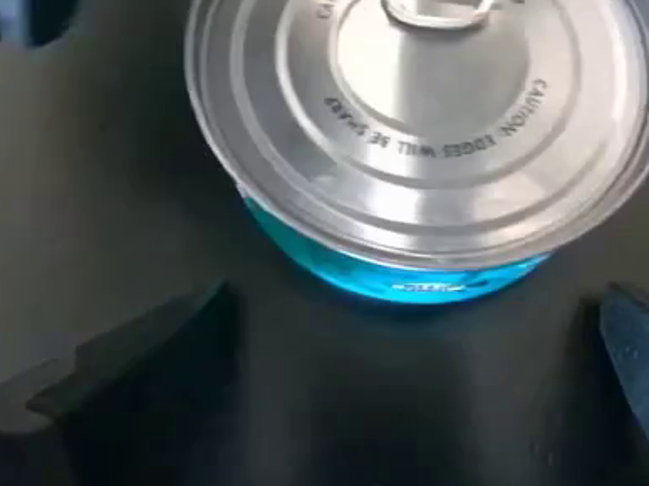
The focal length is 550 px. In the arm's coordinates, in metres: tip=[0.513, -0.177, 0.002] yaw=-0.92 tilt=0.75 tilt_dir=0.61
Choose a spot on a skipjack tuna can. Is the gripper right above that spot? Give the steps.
Skipjack tuna can: at (435, 94)
Spot straight below the gripper: (418, 304)
Error right in the image ≈ -0.001 m
Error up in the image ≈ 0.023 m
Image right, in the arm's axes = (cos(yaw), sin(yaw)) = (cos(-0.92), sin(-0.92)) = (0.606, -0.796)
Image up, in the arm's axes = (-sin(yaw), cos(yaw)) = (0.796, 0.606)
Move = error right × image right + error up × image up = -0.001 × (0.606, -0.796) + 0.023 × (0.796, 0.606) = (0.018, 0.015) m
Goal = tip + move = (0.513, -0.177) + (0.018, 0.015) = (0.531, -0.162) m
Length of the move = √(0.018² + 0.015²) = 0.023 m
Lined up (within 0.02 m)? 0.023 ≥ 0.02, so no
